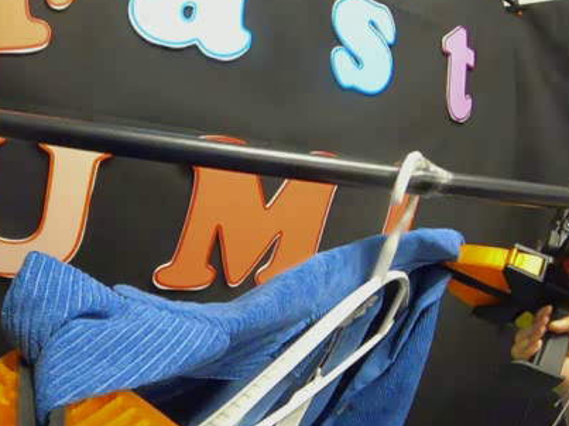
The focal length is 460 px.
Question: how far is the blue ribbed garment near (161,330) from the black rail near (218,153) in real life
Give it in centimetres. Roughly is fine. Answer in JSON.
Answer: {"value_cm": 14}

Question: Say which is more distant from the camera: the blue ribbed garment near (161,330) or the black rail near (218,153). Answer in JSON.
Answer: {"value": "black rail"}

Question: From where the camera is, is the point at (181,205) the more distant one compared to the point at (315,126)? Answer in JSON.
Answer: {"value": false}

